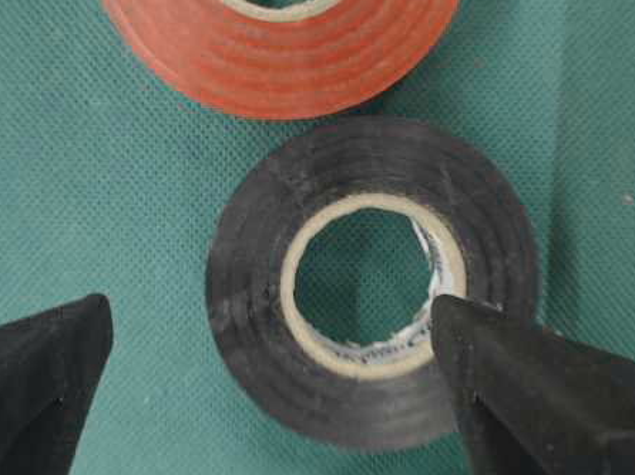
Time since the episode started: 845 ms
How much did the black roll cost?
I can't tell the price of the black roll from a photo.
Guess how far the black tape @ column 370, row 299 is from the lens.
about 19.2 cm
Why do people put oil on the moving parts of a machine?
Oil reduces friction between the parts, so they move smoothly and wear out more slowly.
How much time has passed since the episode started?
845 ms
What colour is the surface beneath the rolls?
The surface beneath the rolls is a teal green.
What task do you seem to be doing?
Probably picking up a roll of tape
